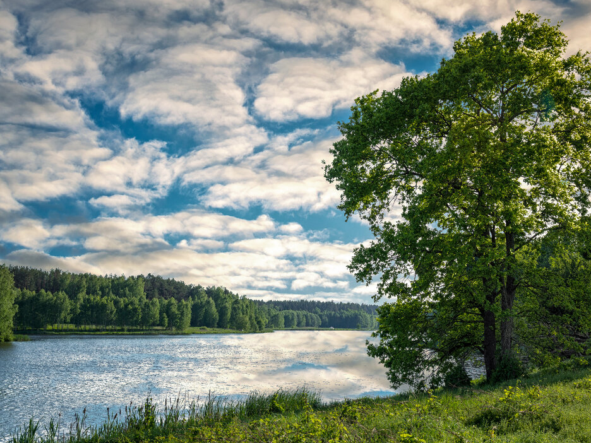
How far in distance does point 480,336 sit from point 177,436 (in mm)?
15831

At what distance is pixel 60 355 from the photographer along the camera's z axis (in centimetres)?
5691

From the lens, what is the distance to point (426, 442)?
7.19 m

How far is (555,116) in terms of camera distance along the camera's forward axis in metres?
18.7

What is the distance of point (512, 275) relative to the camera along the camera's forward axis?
18170 millimetres

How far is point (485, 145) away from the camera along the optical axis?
17251mm

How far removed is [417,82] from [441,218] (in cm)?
674

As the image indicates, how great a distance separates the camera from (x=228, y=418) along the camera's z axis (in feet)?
54.0

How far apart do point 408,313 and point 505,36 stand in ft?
46.5

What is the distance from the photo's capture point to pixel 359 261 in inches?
758

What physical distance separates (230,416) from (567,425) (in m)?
13.1

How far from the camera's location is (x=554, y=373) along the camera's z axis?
16.9m

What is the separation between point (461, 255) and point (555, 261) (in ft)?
38.5

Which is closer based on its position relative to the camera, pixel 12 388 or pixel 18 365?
pixel 12 388

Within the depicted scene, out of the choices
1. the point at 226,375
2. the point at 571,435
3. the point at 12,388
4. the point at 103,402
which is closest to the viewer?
the point at 571,435

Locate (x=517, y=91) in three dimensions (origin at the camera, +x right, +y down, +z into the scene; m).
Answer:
(10.36, -6.07, 18.19)

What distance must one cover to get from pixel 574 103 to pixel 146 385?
34.4 metres

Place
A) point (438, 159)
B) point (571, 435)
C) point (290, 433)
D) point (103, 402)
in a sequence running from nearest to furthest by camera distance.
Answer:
1. point (571, 435)
2. point (290, 433)
3. point (438, 159)
4. point (103, 402)

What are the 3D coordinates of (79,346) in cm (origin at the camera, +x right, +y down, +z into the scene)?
(-3921, 2290, 7304)

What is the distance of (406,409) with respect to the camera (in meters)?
11.2

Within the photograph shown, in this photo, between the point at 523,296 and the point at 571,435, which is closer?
the point at 571,435

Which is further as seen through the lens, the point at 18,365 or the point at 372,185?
the point at 18,365

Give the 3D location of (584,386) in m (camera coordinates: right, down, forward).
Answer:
(9.02, 5.15, 11.93)
